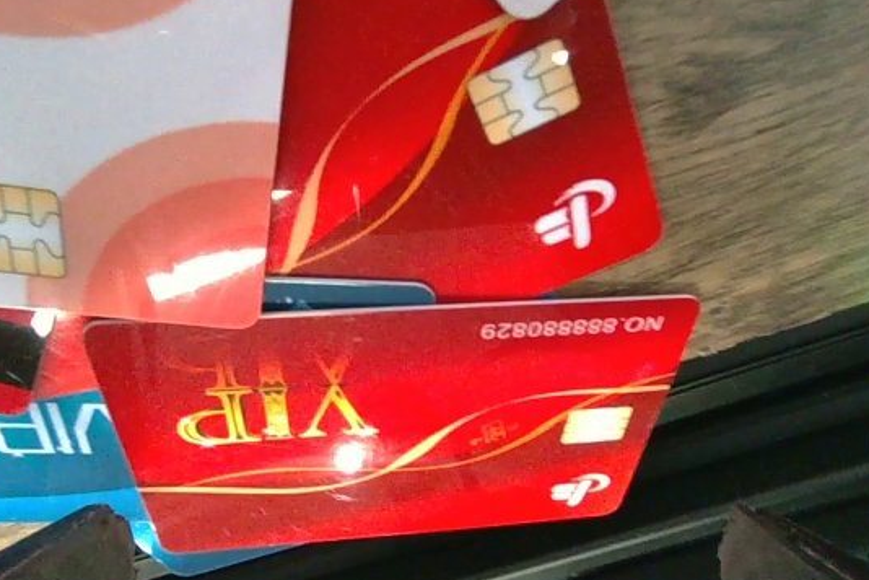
If we cropped this photo down to only its right half, would the red VIP card seen at 300,427 still be in it?
[A] no
[B] yes
Answer: A
If a grasp were aimed at the exact centre of this view, on which side of the red VIP card seen at 300,427 would the gripper close, right or left?
[A] left
[B] right
Answer: B
